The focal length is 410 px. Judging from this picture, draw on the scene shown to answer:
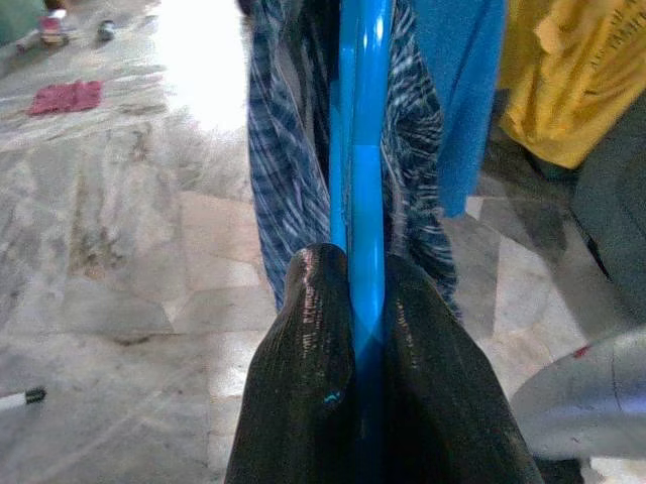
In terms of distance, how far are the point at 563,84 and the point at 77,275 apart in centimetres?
118.6

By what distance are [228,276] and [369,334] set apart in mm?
978

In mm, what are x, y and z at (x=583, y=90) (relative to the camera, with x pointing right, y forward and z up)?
(510, 815, 299)

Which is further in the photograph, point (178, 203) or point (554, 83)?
point (178, 203)

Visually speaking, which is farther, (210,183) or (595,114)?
(210,183)

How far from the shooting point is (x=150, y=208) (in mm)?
1180

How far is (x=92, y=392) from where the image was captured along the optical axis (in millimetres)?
830

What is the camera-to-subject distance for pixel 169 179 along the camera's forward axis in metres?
1.266

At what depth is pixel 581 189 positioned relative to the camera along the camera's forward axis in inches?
40.99

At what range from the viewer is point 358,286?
7.4 cm

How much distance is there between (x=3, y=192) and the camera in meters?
1.240

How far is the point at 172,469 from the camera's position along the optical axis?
29.31 inches

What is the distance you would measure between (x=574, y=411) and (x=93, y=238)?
114.3cm

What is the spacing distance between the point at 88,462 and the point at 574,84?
1.180 metres

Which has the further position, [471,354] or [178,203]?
[178,203]

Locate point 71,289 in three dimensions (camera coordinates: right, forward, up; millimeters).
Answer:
(-623, 988, -121)

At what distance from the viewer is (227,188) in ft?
4.061
